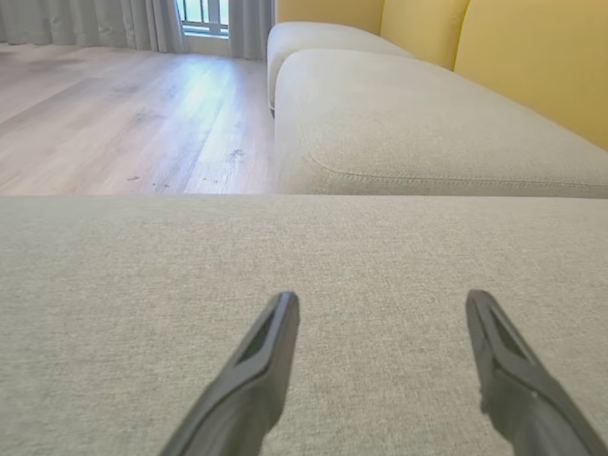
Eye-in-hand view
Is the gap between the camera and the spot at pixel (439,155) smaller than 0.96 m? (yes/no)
Yes.

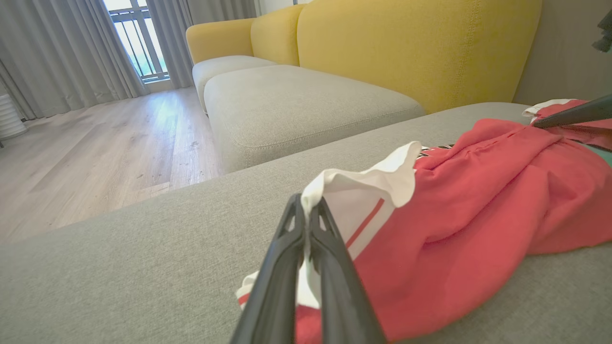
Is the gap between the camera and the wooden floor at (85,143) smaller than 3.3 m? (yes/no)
Yes.

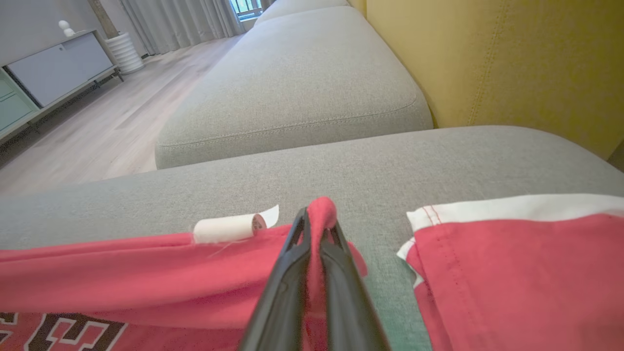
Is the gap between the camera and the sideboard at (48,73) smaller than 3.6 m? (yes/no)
Yes.

